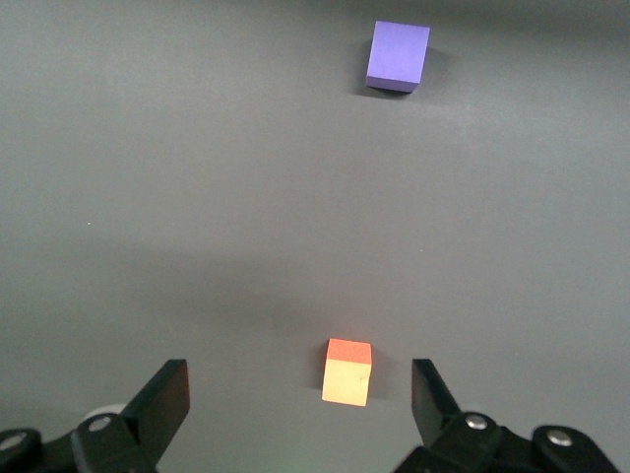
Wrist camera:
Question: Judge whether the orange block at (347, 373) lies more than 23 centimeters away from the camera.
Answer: yes

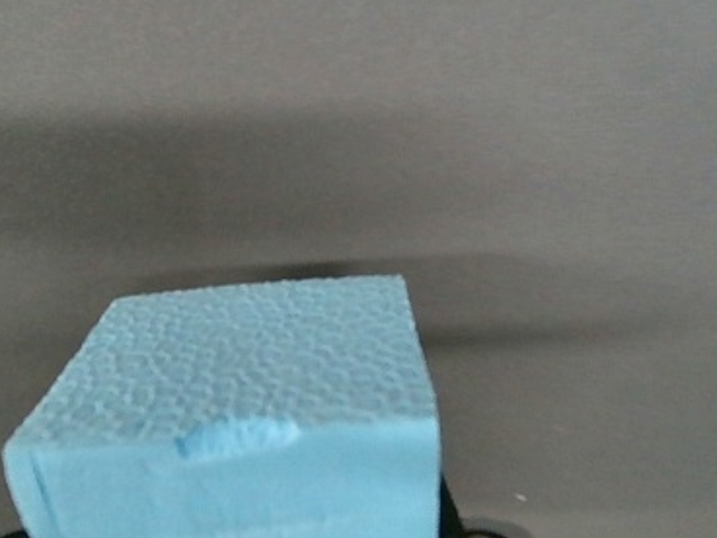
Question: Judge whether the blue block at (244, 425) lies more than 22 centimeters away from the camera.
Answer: no

